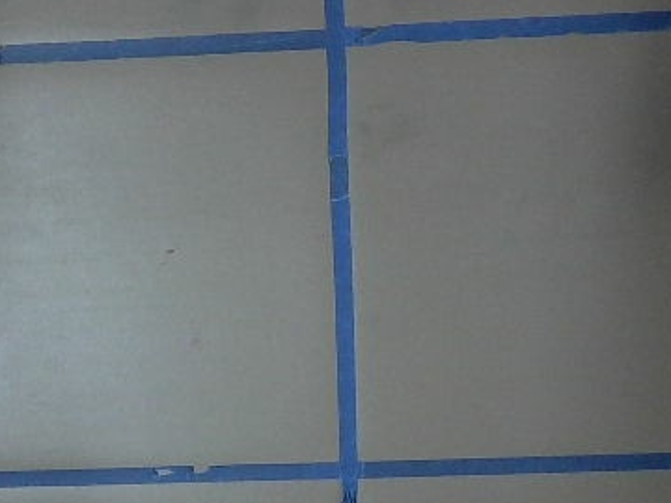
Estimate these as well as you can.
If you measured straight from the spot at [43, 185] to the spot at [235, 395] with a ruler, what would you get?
0.16 meters.
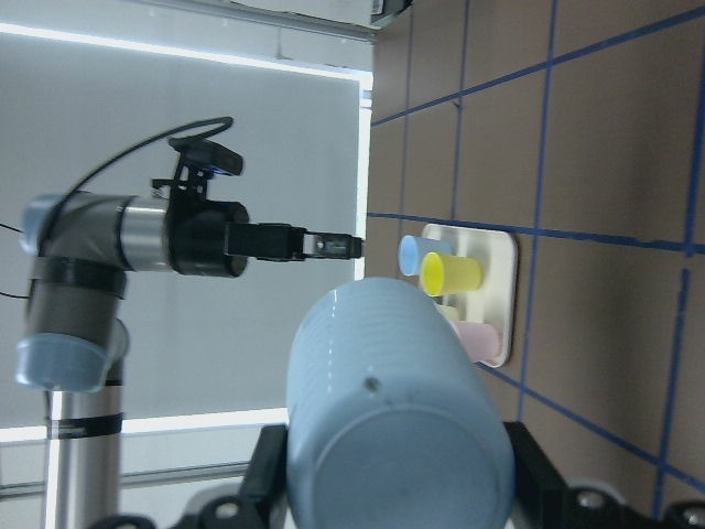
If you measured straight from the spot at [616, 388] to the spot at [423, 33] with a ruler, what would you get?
0.81 meters.
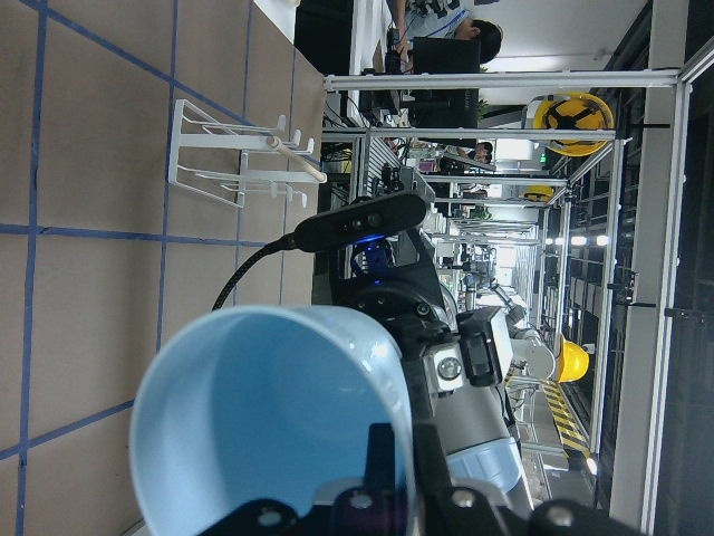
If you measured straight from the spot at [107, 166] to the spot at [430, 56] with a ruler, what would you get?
2.12 meters.
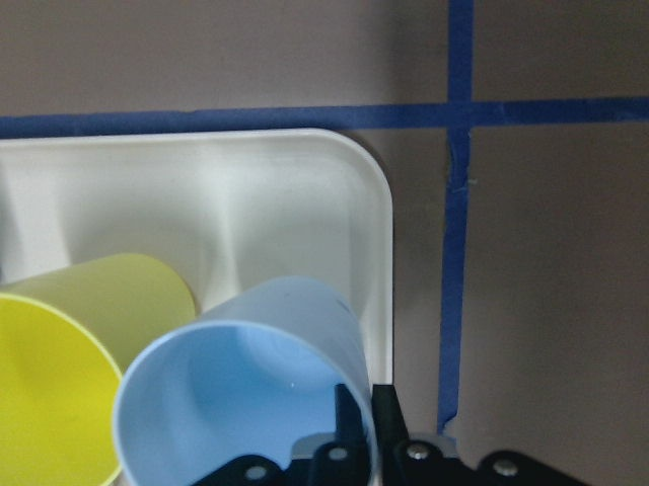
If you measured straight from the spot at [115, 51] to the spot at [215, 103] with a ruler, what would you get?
0.05 meters.
